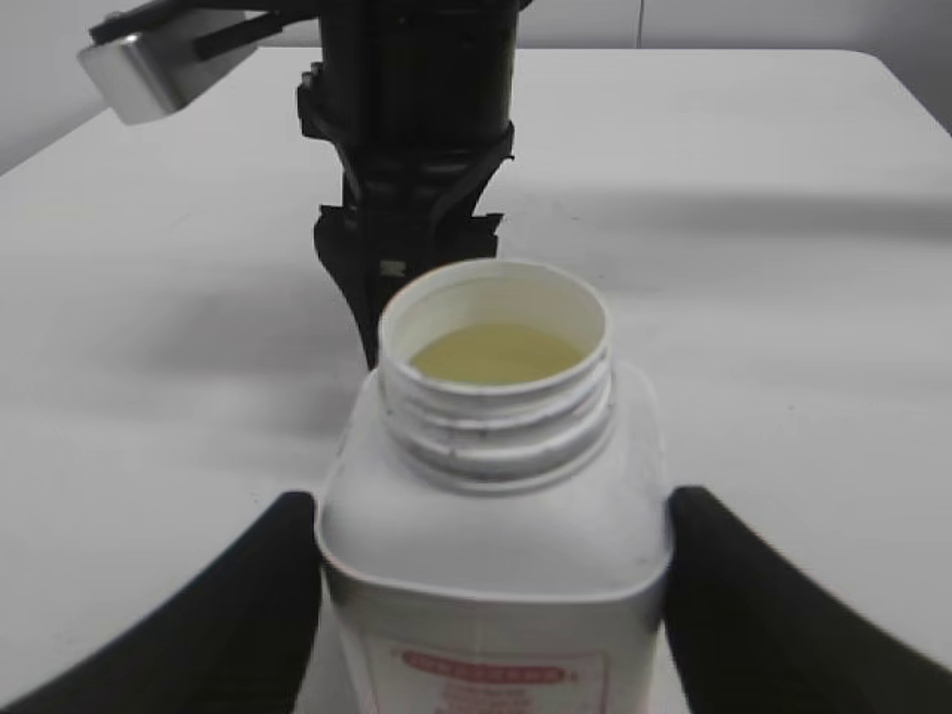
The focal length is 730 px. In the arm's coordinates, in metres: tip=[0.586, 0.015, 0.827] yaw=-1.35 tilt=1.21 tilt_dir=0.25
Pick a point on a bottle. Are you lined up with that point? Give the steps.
Bottle: pixel (494, 507)
Going straight down, the gripper lands at: (492, 548)
Offset right in the picture ≈ 0.001 m
Offset up in the picture ≈ -0.005 m (measured in the arm's xy plane; from this camera angle, the point appears above the landing spot)
Picture right, in the arm's axes = (cos(yaw), sin(yaw)) = (cos(-1.35), sin(-1.35)) = (0.219, -0.976)
Picture up, in the arm's axes = (-sin(yaw), cos(yaw)) = (0.976, 0.219)
Move = offset right * picture right + offset up * picture up = 0.001 * (0.219, -0.976) + (-0.005) * (0.976, 0.219) = (-0.005, -0.002) m
Target = tip + move = (0.586, 0.015) + (-0.005, -0.002) = (0.581, 0.013) m
Distance to move = sqrt((-0.005)^2 + (-0.002)^2) = 0.005 m
Lined up (within 0.02 m)? 0.005 < 0.02, so yes
